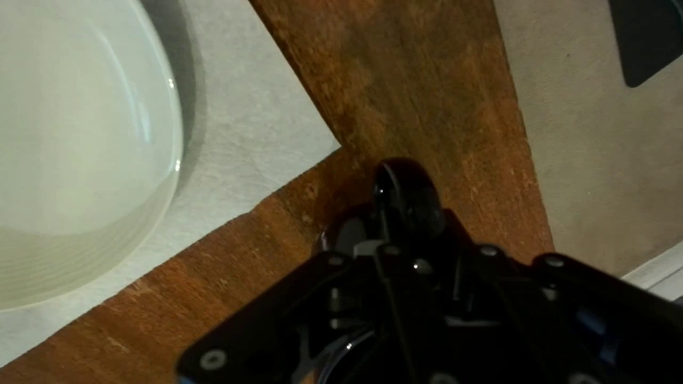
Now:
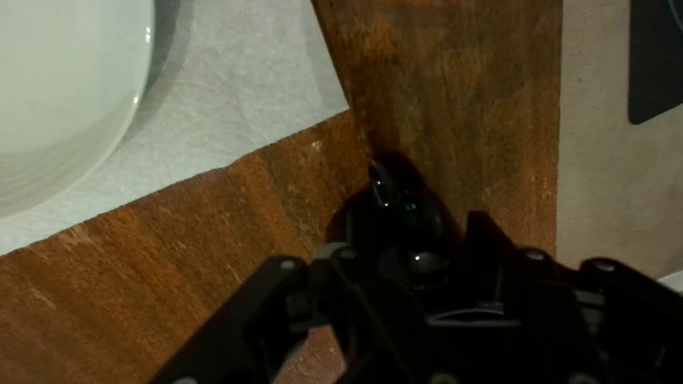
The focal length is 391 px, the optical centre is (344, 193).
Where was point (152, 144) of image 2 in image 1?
[189, 204]
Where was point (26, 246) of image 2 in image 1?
[101, 303]
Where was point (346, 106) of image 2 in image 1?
[338, 145]
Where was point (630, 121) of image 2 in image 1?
[628, 85]
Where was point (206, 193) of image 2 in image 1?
[237, 235]
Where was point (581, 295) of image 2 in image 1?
on the gripper
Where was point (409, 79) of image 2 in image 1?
[386, 113]
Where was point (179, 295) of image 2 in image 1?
hidden
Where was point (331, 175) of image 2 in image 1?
[337, 202]
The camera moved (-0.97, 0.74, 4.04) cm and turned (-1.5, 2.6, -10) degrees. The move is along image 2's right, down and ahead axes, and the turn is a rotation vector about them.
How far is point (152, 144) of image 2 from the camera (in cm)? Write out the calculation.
Match in image 1: (189, 204)
Lens distortion: small
Corrected for the turn = (189, 204) rotated by (1.5, -2.6, 10) degrees = (169, 165)
Parallax in y = 165 - 144 = 21 px
Pixels from centre = 165 - 193 = -28 px
Depth = (focal length * move down - pixels from centre * move ahead) / parallax = (391 * 0.74 - (-28) * 4.04) / 21 = (289.34 - (-113.12)) / 21 = 402.46 / 21 = 19.2 cm
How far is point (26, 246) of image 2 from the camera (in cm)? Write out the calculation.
Match in image 1: (101, 303)
Lens distortion: small
Corrected for the turn = (101, 303) rotated by (1.5, -2.6, 10) degrees = (62, 249)
Parallax in x = 62 - 26 = 36 px
Pixels from centre = 62 - 344 = -282 px
Depth = (focal length * move right - pixels from centre * move ahead) / parallax = (391 * (-0.97) - (-282) * 4.04) / 36 = (-379.27 - (-1139.28)) / 36 = 760.01 / 36 = 21.1 cm
